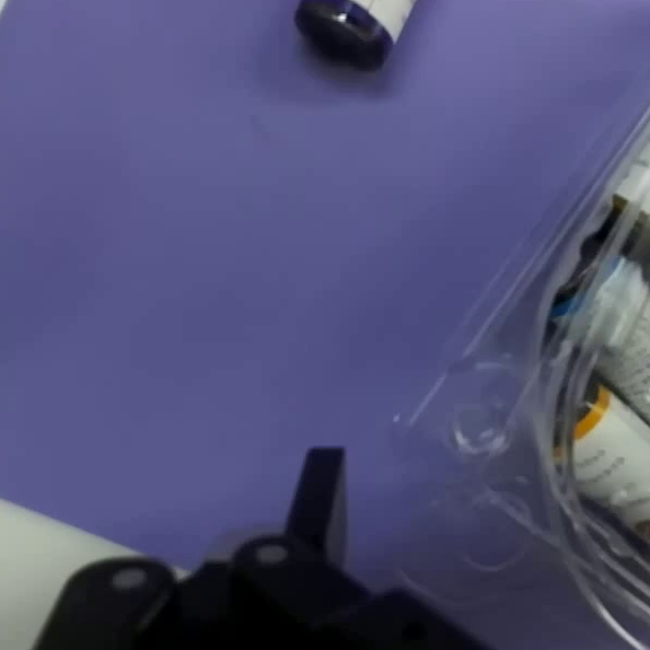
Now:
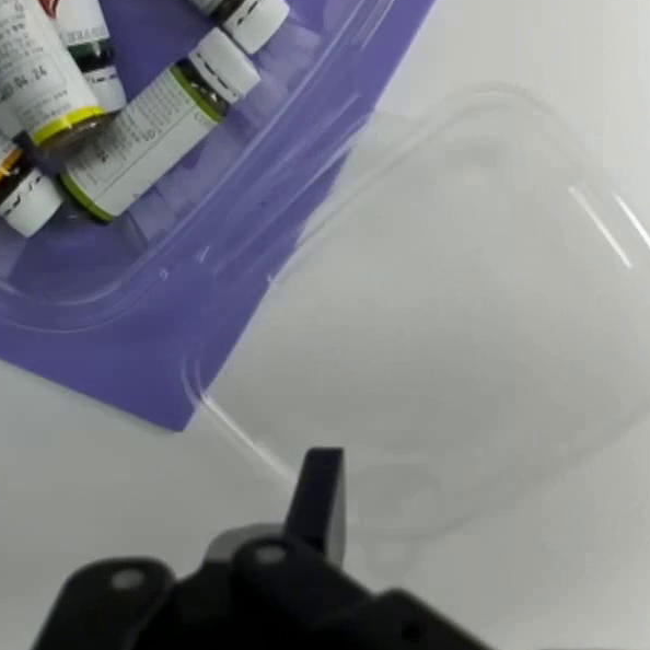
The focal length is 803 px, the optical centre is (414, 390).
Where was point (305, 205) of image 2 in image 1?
out of view
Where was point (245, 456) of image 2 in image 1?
out of view
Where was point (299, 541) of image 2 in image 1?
on the gripper
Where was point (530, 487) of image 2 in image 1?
out of view
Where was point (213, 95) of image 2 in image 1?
out of view
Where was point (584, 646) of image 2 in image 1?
out of view
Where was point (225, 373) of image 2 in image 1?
out of view
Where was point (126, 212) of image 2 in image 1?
out of view
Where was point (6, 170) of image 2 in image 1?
out of view
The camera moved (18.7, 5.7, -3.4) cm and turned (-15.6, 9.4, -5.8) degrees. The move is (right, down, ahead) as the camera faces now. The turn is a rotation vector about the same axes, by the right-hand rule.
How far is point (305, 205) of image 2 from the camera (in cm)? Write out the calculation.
Same point in image 1: out of view, so can't triangulate
Depth ≈ 32.5 cm
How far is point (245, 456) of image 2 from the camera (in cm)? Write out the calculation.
Same point in image 1: out of view, so can't triangulate
Depth ≈ 36.2 cm
